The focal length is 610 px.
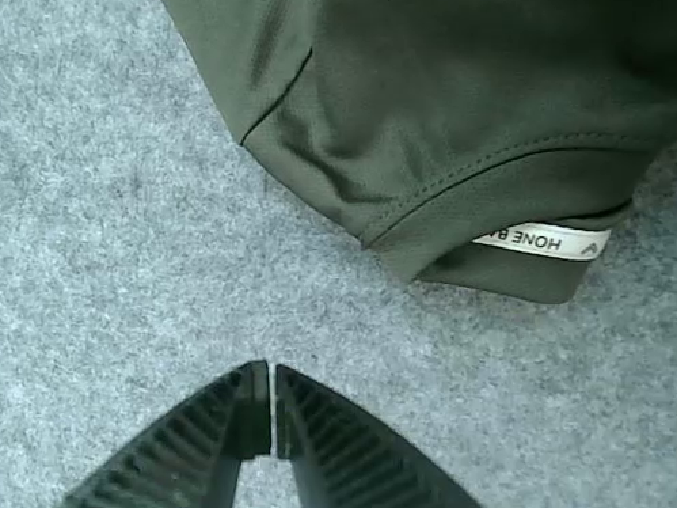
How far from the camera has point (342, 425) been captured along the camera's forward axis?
0.113m

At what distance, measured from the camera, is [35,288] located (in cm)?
24.6

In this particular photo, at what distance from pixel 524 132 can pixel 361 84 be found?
1.96 inches

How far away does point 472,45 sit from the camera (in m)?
0.175

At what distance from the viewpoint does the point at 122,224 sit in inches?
9.27

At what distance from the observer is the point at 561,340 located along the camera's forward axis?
21.4cm

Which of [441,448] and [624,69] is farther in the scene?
[441,448]

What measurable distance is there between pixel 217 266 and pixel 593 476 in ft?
0.507

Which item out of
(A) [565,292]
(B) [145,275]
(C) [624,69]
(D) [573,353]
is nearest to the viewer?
(C) [624,69]

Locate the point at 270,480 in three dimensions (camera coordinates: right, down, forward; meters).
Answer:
(-0.027, 0.090, 0.240)

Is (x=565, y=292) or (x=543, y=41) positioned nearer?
(x=543, y=41)

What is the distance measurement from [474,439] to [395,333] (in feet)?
0.157

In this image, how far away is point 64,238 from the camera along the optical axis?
0.241 metres

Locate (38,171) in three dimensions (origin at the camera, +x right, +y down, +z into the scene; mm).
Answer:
(-119, -33, 238)

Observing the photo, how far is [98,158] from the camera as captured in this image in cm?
23.3

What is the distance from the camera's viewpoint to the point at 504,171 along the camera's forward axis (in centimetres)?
18.3

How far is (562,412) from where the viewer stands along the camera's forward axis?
21.8 centimetres

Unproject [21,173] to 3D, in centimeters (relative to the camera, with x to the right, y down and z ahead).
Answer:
(-12.7, -3.2, 24.0)

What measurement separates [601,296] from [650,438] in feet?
0.170

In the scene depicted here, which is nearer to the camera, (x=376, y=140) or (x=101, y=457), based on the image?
(x=376, y=140)

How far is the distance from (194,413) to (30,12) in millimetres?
189

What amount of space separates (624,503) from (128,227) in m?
0.207

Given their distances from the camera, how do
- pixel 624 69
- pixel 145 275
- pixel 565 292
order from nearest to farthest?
pixel 624 69 → pixel 565 292 → pixel 145 275
